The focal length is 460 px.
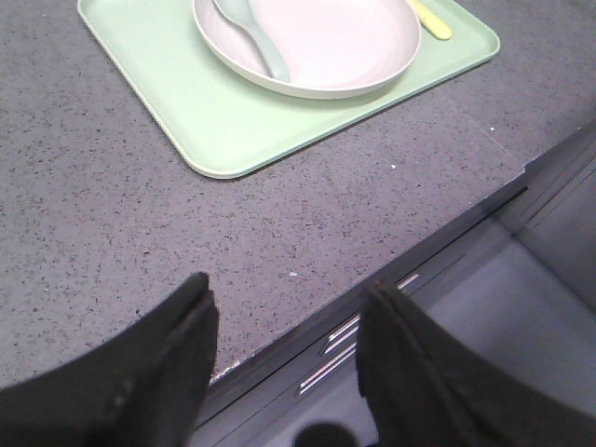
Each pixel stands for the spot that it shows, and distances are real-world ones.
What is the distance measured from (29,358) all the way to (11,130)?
0.182 meters

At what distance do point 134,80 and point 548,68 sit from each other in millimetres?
427

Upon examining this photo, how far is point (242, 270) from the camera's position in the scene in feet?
1.035

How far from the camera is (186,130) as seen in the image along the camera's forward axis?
37.6 cm

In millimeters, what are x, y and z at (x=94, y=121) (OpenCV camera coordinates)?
(-165, -66, 371)

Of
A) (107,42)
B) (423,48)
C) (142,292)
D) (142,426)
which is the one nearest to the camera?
(142,426)

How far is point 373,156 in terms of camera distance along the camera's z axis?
39.2cm

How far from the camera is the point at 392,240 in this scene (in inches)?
13.66

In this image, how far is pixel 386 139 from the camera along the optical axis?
406 mm

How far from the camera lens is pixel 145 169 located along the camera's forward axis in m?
0.351

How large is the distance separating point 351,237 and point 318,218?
0.028 meters

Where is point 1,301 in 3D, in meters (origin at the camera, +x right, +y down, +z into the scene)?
(-0.182, 0.060, 0.282)

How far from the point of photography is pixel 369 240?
0.344 meters

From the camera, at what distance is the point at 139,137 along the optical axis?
367 millimetres

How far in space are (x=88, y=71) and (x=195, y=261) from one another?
0.686 ft

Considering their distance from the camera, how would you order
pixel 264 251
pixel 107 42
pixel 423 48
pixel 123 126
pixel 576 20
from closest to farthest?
pixel 264 251 → pixel 123 126 → pixel 107 42 → pixel 423 48 → pixel 576 20

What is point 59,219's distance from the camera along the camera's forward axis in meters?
0.318

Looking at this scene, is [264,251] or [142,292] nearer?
[142,292]

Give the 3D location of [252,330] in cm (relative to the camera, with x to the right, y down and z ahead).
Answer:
(-2.9, 8.2, 29.4)

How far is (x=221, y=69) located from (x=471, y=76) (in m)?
0.254

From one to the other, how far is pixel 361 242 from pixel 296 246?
0.164 ft

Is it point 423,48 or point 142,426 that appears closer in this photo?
point 142,426

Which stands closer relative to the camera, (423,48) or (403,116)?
(403,116)
